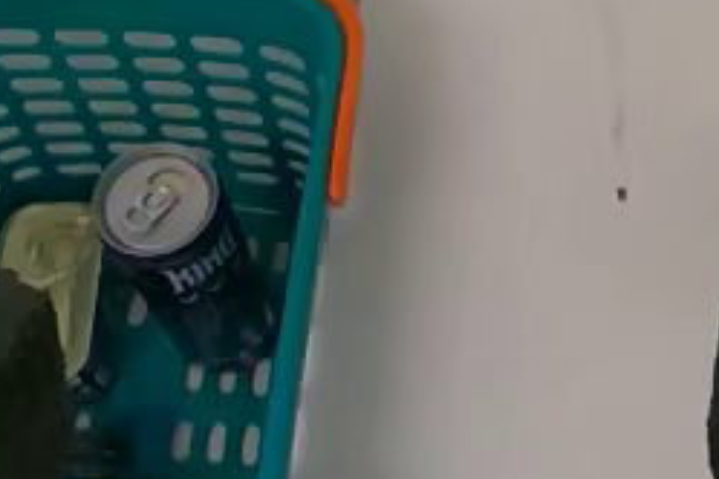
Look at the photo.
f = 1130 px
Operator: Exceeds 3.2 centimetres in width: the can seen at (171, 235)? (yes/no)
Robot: Yes.
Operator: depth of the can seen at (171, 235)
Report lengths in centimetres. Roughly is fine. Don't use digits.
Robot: Forty-eight centimetres.
